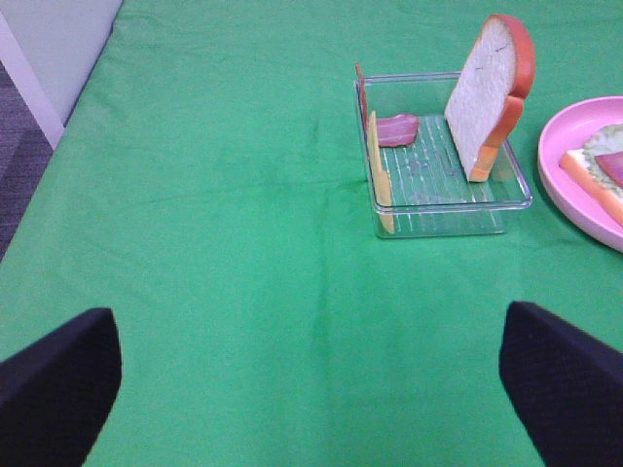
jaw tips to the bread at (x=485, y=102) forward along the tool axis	0.349 meters.
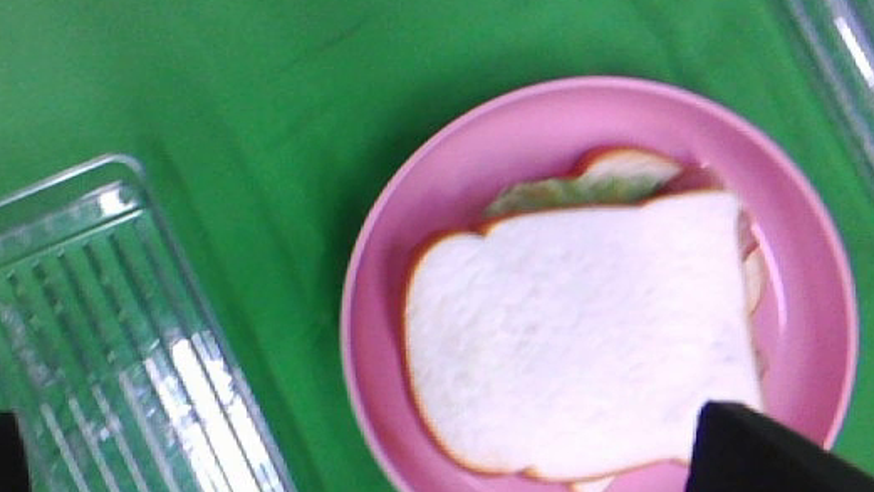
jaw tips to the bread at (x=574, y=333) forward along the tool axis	0.179 meters.
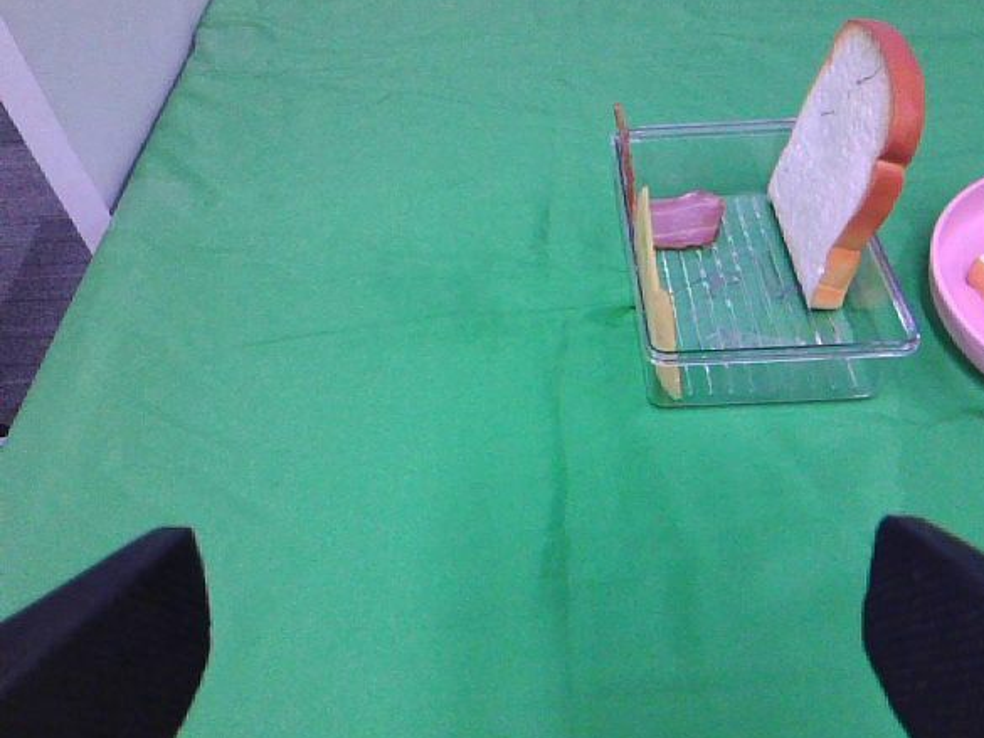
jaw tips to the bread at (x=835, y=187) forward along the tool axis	0.347 meters.
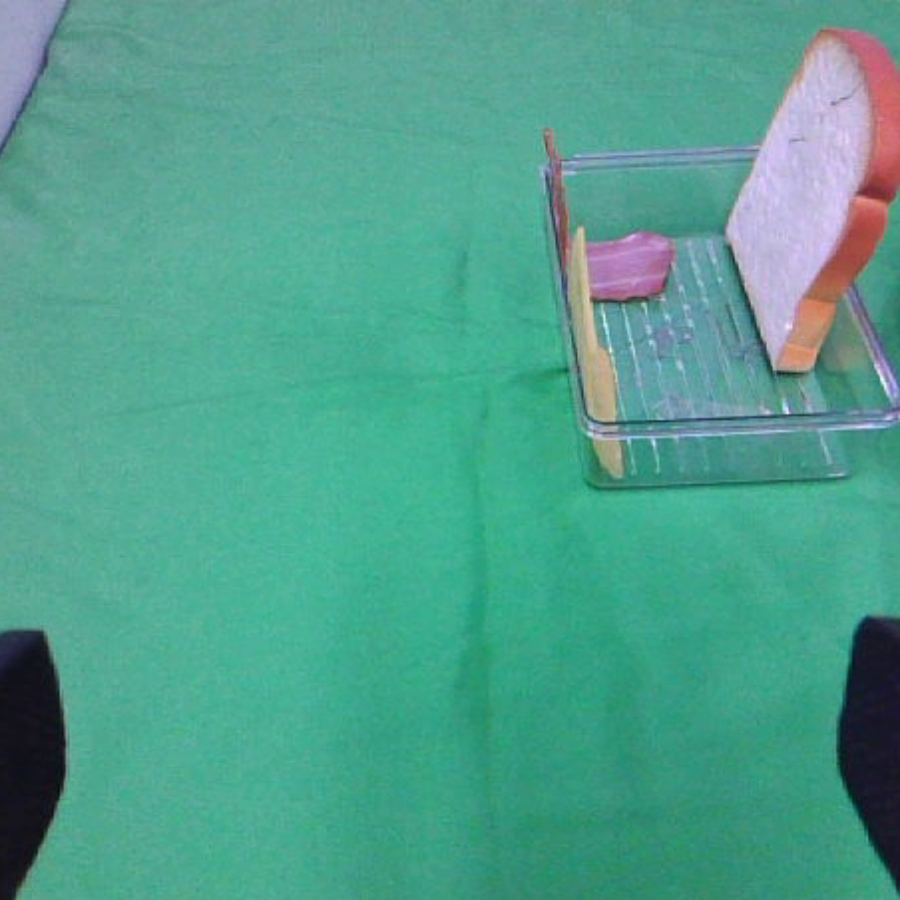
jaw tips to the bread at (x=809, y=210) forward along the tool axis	0.349 meters.
